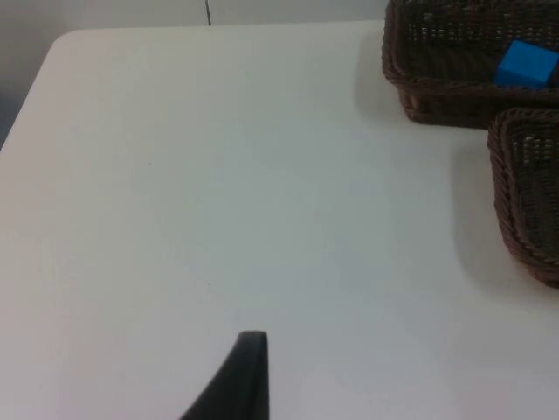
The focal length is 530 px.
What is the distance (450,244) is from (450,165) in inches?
4.11

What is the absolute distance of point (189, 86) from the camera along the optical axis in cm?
65.8

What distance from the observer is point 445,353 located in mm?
421

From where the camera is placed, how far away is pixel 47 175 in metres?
0.562

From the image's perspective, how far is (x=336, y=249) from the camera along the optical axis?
0.490m

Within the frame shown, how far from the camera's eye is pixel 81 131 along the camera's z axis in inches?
23.88

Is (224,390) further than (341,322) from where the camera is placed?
No

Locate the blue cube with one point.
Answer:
(528, 64)

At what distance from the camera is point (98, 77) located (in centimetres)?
67.5

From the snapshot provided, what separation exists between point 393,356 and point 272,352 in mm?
94

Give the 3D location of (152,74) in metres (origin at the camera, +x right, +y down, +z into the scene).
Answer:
(-0.164, -0.182, 0.676)

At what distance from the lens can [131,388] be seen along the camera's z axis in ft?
1.340

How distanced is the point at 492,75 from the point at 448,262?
271mm

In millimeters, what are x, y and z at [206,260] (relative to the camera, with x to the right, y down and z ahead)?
(-69, 37, 485)

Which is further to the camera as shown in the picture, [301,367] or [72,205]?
[72,205]

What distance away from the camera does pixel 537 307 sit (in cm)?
44.6

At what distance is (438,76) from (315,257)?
290 mm

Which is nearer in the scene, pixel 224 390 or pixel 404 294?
pixel 224 390
